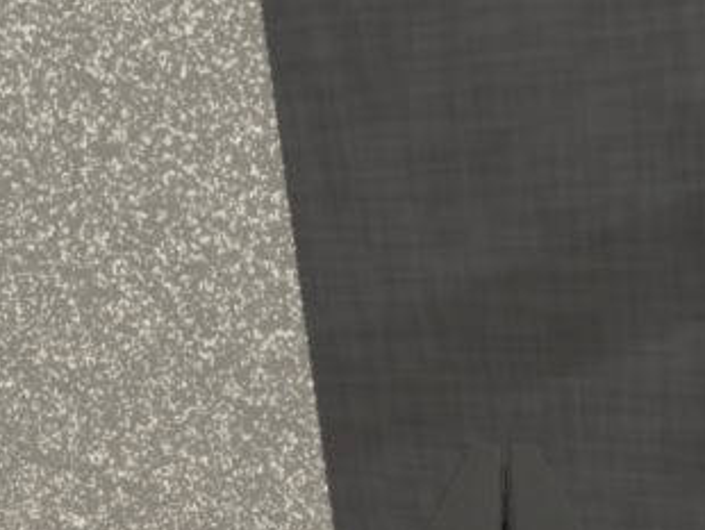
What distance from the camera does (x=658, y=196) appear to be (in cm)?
38.5

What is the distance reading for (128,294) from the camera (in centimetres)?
149.5

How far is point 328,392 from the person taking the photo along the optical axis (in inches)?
18.58

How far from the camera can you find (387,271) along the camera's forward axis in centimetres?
44.4

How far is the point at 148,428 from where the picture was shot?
5.042ft

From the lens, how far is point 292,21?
0.44m

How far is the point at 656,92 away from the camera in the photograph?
377mm

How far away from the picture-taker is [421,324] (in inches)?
17.42

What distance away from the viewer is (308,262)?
46.1 cm
